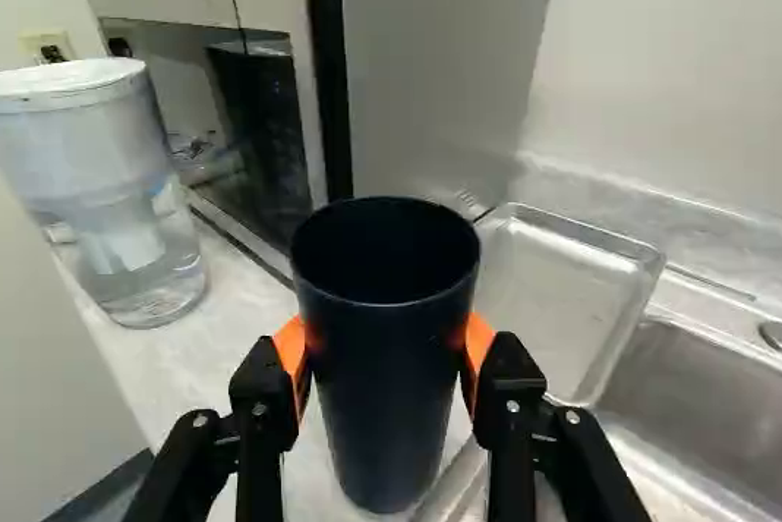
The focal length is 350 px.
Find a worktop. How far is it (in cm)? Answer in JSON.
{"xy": [240, 291], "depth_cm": 44.7}
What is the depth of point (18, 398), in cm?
72.4
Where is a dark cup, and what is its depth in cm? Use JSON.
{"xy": [391, 396], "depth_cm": 13.1}
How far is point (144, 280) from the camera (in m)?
0.375
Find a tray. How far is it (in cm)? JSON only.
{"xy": [563, 291], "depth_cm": 45.5}
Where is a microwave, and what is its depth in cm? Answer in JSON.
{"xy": [431, 88], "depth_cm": 32.6}
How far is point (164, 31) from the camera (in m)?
0.356
